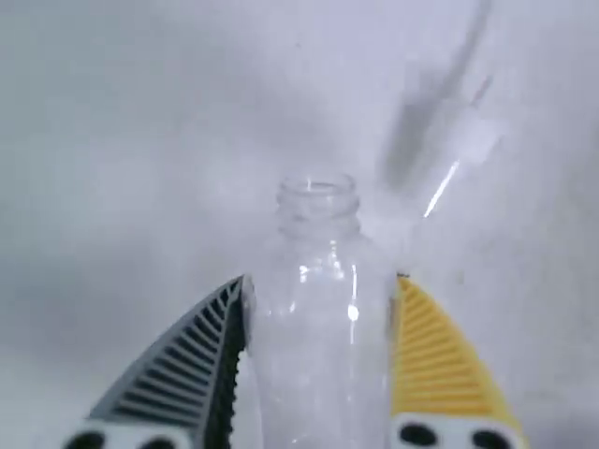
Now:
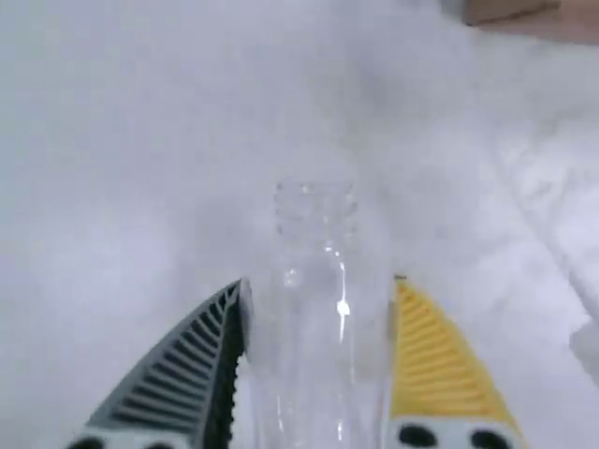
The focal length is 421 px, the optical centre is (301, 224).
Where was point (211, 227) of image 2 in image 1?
[454, 236]
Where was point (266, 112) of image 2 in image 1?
[566, 159]
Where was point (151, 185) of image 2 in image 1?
[424, 174]
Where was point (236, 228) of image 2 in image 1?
[475, 246]
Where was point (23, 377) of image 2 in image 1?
[177, 297]
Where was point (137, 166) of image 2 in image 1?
[423, 152]
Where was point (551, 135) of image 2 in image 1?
out of view
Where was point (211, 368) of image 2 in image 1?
on the gripper
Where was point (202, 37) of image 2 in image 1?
[552, 72]
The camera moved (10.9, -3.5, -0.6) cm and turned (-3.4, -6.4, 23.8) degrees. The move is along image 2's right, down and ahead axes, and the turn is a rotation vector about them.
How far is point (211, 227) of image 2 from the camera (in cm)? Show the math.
In image 1: (454, 236)
Lens distortion: small
With the camera's turn undone = (454, 236) rotated by (3.4, 6.4, -23.8) degrees = (495, 136)
Shift in x = 495 - 211 = 284 px
Pixels from centre = 495 - 301 = 194 px
Depth = (focal length · move right - pixels from centre · move ahead) / shift = (421 · 10.9 - 194 · (-0.6)) / 284 = (4588.9 - (-116.4)) / 284 = 4705.3 / 284 = 16.6 cm
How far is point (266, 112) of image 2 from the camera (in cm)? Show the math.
In image 1: (566, 159)
Lens distortion: small
With the camera's turn undone = (566, 159) rotated by (3.4, 6.4, -23.8) degrees = (581, 6)
Shift in x = 581 - 266 = 315 px
Pixels from centre = 581 - 301 = 280 px
Depth = (focal length · move right - pixels from centre · move ahead) / shift = (421 · 10.9 - 280 · (-0.6)) / 315 = (4588.9 - (-168)) / 315 = 4756.9 / 315 = 15.1 cm
